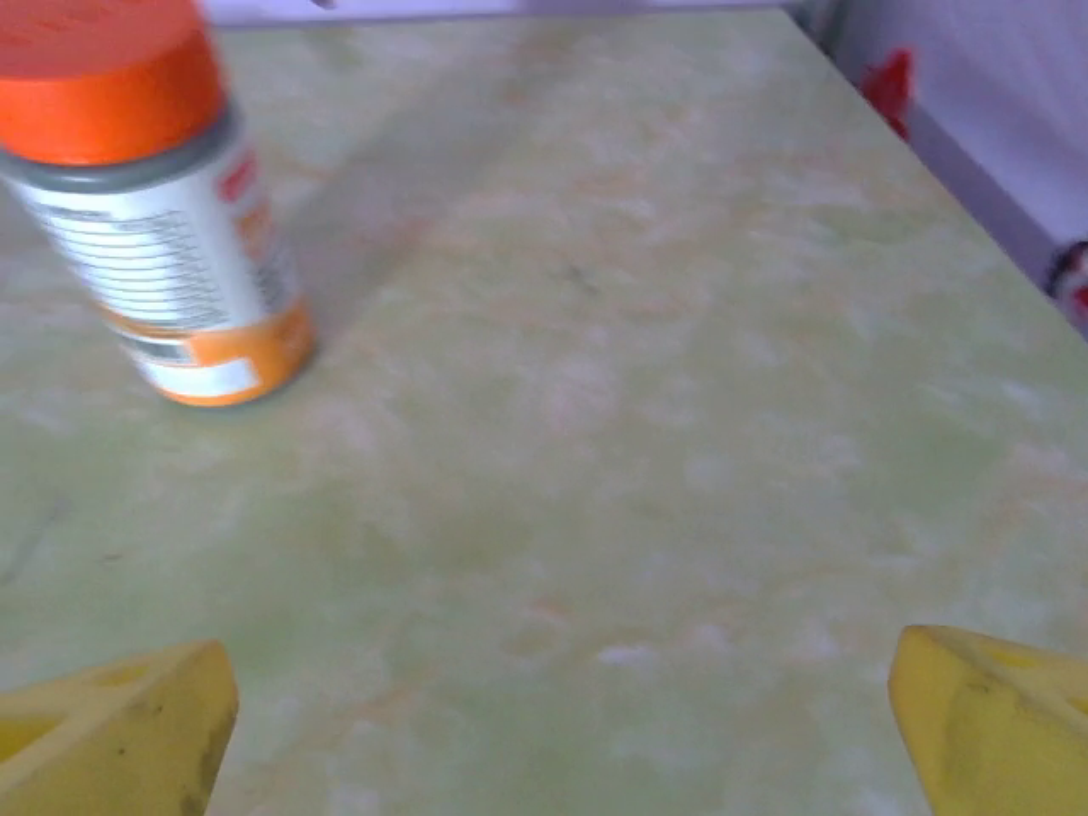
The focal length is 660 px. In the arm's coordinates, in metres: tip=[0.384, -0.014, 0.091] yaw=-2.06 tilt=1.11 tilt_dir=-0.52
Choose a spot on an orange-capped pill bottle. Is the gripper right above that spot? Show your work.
Orange-capped pill bottle: at (130, 160)
Spot straight below the gripper: (543, 775)
Offset right in the picture ≈ -0.093 m
Offset up in the picture ≈ 0.101 m
Picture right, in the arm's axes = (cos(yaw), sin(yaw)) = (cos(-2.06), sin(-2.06)) = (-0.470, -0.883)
Picture up, in the arm's axes = (-sin(yaw), cos(yaw)) = (0.883, -0.470)
Move = offset right × picture right + offset up × picture up = -0.093 × (-0.470, -0.883) + 0.101 × (0.883, -0.470) = (0.133, 0.035) m
New position = tip + move = (0.384, -0.014) + (0.133, 0.035) = (0.517, 0.021) m
Distance to move = √(0.133² + 0.035²) = 0.138 m
Lined up (within 0.02 m)? 0.138 ≥ 0.02, so no
